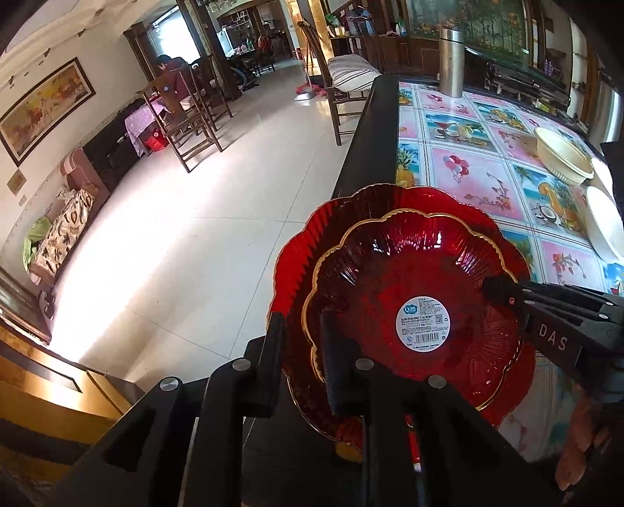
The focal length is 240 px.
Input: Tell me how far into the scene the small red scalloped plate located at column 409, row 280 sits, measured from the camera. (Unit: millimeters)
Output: The depth is 170 mm.
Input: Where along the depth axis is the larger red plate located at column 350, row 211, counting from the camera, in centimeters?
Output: The depth is 18.2 cm.
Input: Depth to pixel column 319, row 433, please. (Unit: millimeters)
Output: It's about 135 mm away.
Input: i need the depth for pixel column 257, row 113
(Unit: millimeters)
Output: I'd estimate 2508 mm.
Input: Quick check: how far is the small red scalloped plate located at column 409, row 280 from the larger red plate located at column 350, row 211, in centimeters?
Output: The distance is about 7.1 cm.
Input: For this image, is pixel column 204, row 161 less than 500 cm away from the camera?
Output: Yes.
